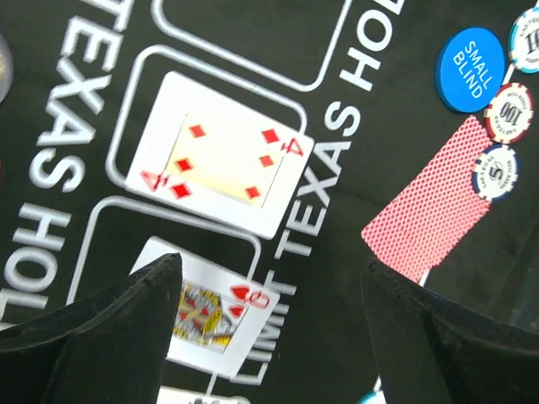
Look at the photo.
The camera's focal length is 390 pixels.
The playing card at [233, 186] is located 8 centimeters from the end effector's fingertips.
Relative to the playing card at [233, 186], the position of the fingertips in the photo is lower.
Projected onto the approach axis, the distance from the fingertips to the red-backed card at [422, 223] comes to 8 centimeters.
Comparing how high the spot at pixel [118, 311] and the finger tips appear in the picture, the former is lower.
